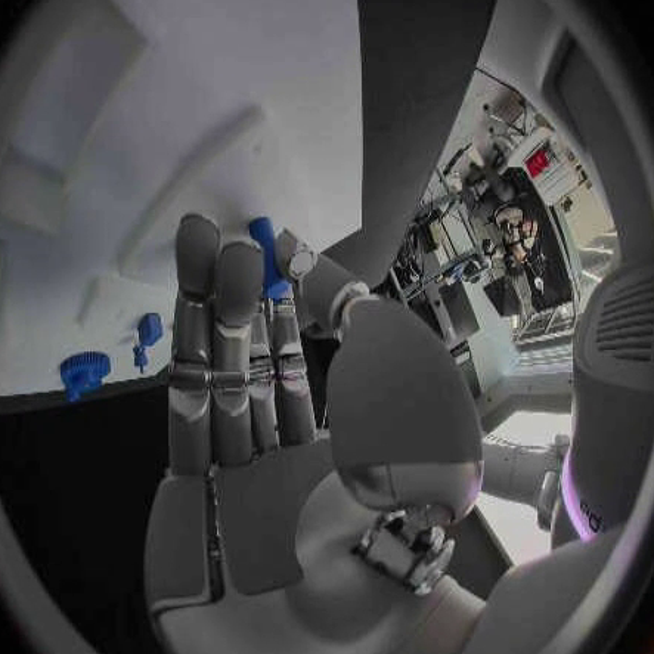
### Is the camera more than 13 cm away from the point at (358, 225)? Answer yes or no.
yes

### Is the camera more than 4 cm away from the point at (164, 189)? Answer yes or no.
yes

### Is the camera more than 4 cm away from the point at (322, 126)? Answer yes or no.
yes

